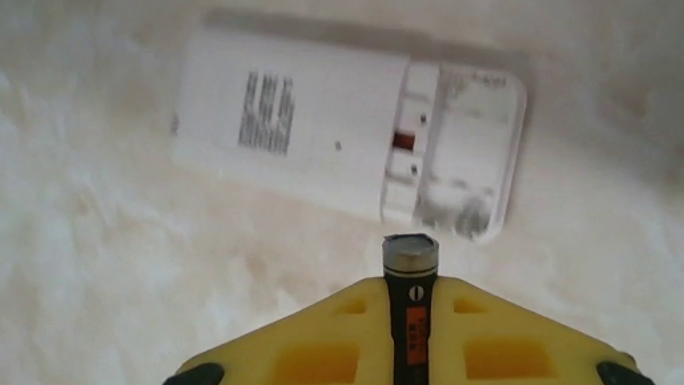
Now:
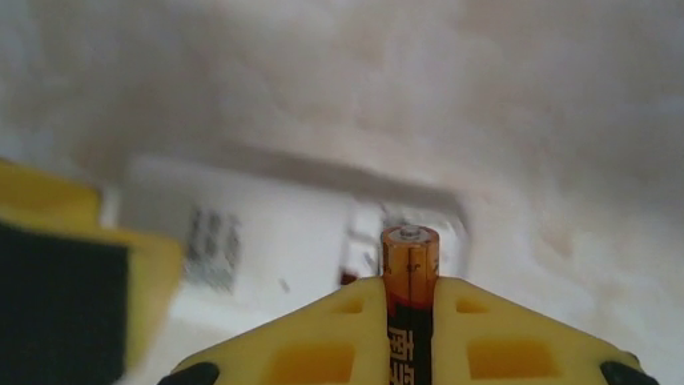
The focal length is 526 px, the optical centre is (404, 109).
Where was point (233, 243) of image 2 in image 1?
[288, 105]
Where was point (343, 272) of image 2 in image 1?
[396, 133]
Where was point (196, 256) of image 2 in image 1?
[251, 118]
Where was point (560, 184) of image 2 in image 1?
[633, 38]
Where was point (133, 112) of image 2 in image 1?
out of view
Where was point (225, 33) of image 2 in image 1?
out of view
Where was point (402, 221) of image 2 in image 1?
[459, 84]
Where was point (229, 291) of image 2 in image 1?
[284, 152]
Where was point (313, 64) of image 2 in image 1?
out of view
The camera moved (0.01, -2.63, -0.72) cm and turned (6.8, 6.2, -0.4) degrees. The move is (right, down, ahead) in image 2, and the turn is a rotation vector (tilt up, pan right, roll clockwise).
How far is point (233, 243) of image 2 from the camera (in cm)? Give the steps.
Match in image 1: (288, 105)
Lens distortion: small
Without the rotation = (288, 105) rotated by (-6.8, -6.2, 0.4) degrees = (225, 168)
Parallax in y = 168 - 243 = -75 px
Pixels from centre = 168 - 109 = 59 px
Depth = (focal length * move down - pixels from centre * move ahead) / parallax = (526 * (-2.63) - 59 * (-0.72)) / (-75) = (-1383.38 - (-42.48)) / (-75) = -1340.9 / (-75) = 17.9 cm
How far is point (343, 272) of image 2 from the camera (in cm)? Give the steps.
Match in image 1: (396, 133)
Lens distortion: small
Without the rotation = (396, 133) rotated by (-6.8, -6.2, 0.4) degrees = (338, 196)
Parallax in y = 196 - 272 = -76 px
Pixels from centre = 196 - 109 = 87 px
Depth = (focal length * move down - pixels from centre * move ahead) / parallax = (526 * (-2.63) - 87 * (-0.72)) / (-76) = (-1383.38 - (-62.64)) / (-76) = -1320.74 / (-76) = 17.4 cm
